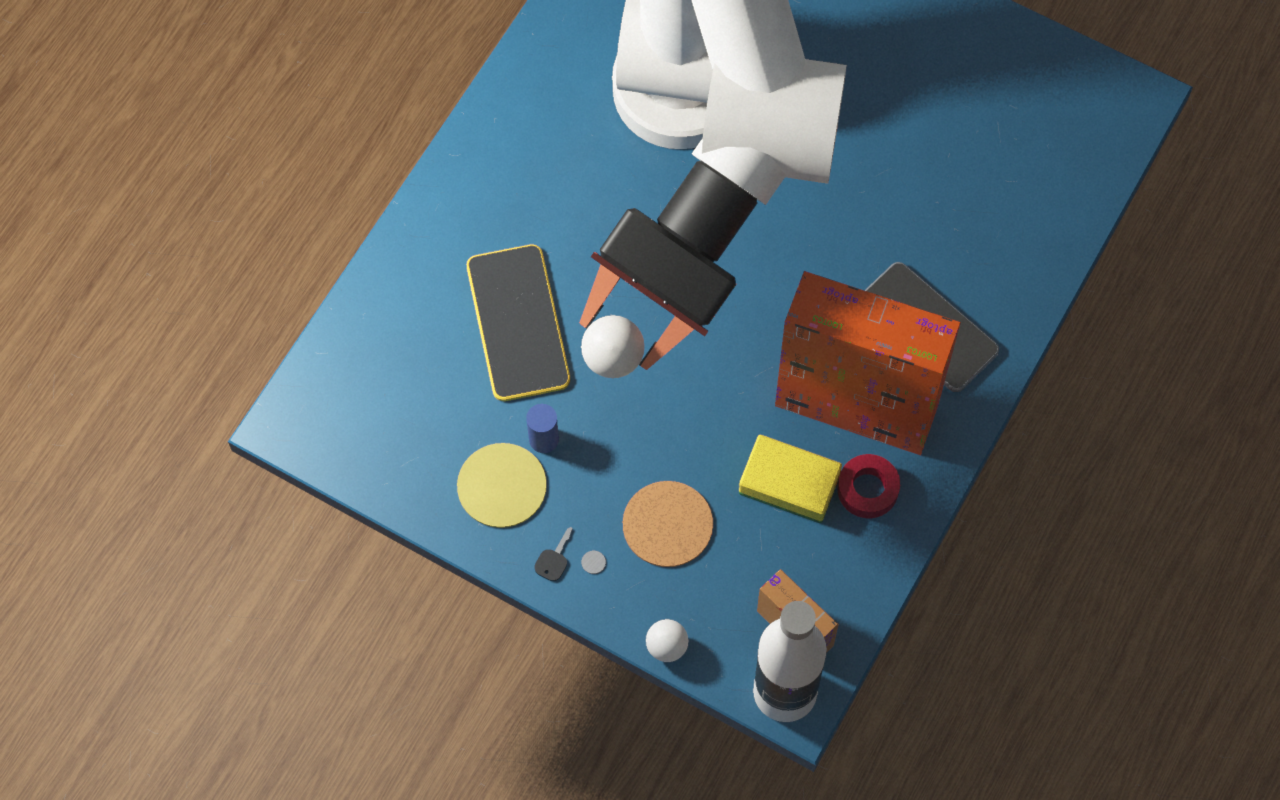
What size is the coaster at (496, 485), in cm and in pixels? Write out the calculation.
Physical span ~ 8.6 cm
Edges: (457, 485), (545, 485)
Span in pixels = 545 - 457 = 88 px
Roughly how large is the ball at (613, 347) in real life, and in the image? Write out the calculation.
Physical span ~ 5.6 cm
Edges: (582, 347), (644, 347)
Span in pixels = 644 - 582 = 62 px
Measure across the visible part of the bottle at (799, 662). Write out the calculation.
Physical span ~ 5.7 cm
Edges: (758, 654), (822, 667)
Span in pixels = sqrt((822 - 758)**2 + (667 - 654)**2) = 65 px
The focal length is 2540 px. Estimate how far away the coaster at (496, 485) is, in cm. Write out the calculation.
Depth = focal length * physical span / span in pixels = 2540 * 8.6 / 88 = 248.2 cm
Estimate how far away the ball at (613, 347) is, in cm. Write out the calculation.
Depth = focal length * physical span / span in pixels = 2540 * 5.6 / 62 = 229.4 cm
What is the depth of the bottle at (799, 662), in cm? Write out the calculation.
Depth = focal length * physical span / span in pixels = 2540 * 5.7 / 65 = 222.7 cm
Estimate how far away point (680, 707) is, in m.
3.013
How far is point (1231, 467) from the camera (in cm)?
312.5
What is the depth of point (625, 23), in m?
2.505
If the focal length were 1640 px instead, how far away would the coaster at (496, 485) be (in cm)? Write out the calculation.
Depth = focal length * physical span / span in pixels = 1640 * 8.6 / 88 = 160.3 cm
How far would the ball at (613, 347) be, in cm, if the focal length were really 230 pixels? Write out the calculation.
Depth = focal length * physical span / span in pixels = 230 * 5.6 / 62 = 20.8 cm
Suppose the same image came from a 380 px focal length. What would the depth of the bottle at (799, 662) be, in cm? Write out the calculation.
Depth = focal length * physical span / span in pixels = 380 * 5.7 / 65 = 33.3 cm
